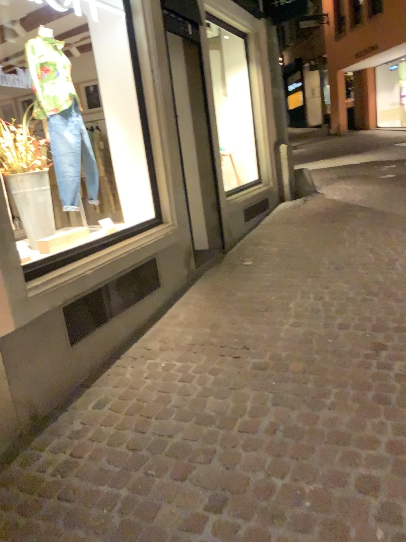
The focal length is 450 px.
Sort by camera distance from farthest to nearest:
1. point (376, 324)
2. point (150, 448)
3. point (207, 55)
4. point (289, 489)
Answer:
point (207, 55), point (376, 324), point (150, 448), point (289, 489)

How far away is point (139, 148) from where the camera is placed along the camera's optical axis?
3.80 meters

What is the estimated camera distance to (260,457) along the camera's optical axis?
186 centimetres

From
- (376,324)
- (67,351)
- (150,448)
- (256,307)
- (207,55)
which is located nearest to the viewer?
(150,448)

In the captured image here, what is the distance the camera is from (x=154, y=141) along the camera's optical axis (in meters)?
3.71

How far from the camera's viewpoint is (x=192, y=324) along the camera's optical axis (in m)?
3.20

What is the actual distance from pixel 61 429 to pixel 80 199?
6.23 feet

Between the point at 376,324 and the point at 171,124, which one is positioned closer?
the point at 376,324

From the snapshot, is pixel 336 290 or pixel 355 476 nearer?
pixel 355 476

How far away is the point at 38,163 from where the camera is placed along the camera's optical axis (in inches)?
126

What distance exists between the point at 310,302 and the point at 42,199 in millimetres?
2079

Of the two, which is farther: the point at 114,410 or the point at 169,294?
the point at 169,294

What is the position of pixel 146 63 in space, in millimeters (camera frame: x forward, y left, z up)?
(3559, 445, 1594)

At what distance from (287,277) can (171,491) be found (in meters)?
2.32

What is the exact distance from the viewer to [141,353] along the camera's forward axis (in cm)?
290

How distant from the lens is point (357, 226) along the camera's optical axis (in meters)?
4.94

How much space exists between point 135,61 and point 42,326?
2323 mm

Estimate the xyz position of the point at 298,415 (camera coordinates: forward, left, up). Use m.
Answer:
(2.08, -0.45, -0.69)

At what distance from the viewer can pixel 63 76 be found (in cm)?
343

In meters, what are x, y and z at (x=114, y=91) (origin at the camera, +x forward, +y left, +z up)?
(3.75, 0.73, 1.45)

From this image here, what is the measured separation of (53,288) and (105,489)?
3.63 ft

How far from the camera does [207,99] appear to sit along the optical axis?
15.1 ft

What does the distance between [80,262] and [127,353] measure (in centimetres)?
66
